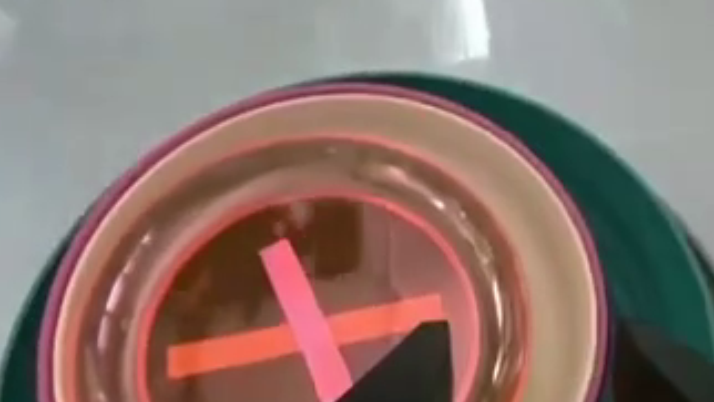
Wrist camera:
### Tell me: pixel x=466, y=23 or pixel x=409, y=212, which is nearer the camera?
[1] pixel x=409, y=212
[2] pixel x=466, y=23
1

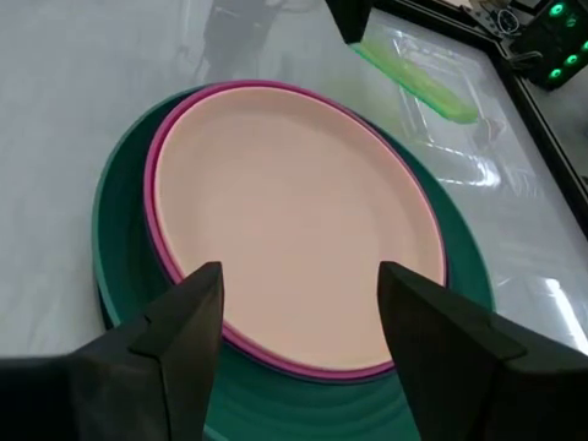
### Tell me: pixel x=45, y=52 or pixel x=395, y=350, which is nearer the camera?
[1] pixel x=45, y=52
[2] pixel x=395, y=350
2

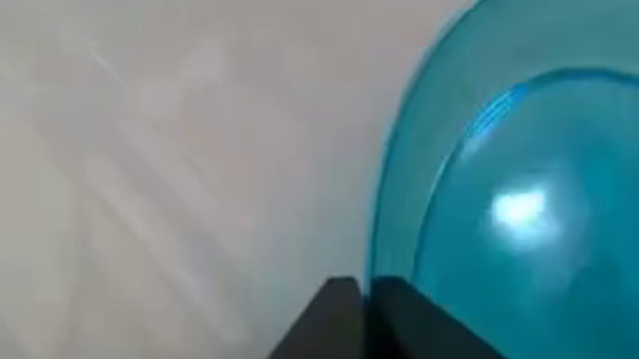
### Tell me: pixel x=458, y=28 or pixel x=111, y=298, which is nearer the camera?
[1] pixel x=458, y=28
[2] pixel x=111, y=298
2

